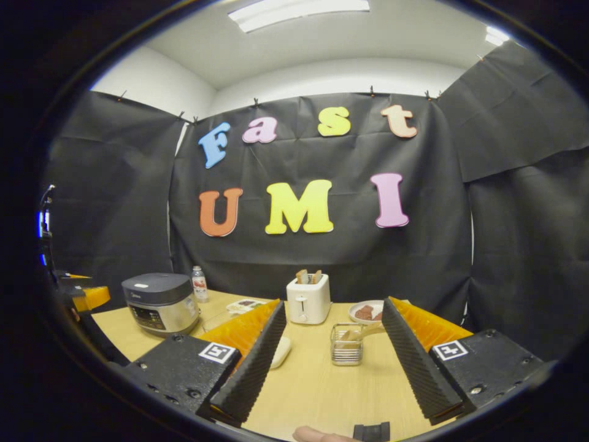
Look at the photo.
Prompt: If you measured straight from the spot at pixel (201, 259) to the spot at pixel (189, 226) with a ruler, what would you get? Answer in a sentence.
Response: From the spot at pixel (201, 259) to the spot at pixel (189, 226) it is 25.3 centimeters.

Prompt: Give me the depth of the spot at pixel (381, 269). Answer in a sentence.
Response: The range from the camera to the spot at pixel (381, 269) is 85.9 centimeters.

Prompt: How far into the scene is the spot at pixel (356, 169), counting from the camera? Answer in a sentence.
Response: The distance from the camera to the spot at pixel (356, 169) is 97.7 centimeters.

